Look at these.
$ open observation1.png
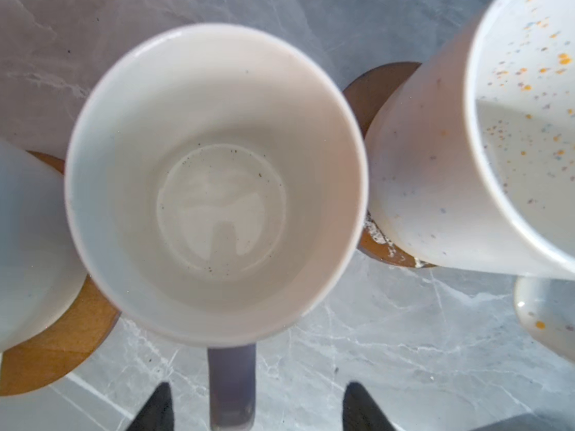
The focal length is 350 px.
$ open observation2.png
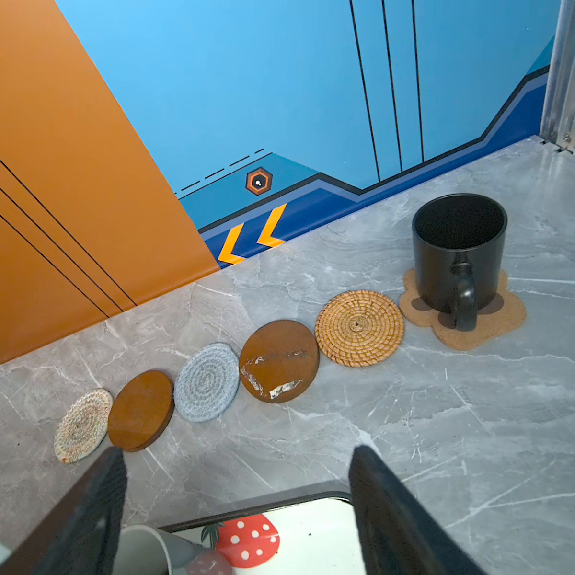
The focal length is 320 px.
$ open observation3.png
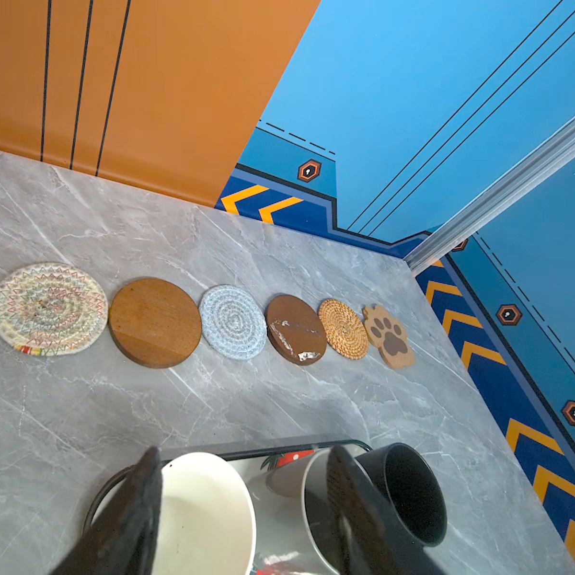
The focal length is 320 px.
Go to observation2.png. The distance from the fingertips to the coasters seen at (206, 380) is 14.6 in.
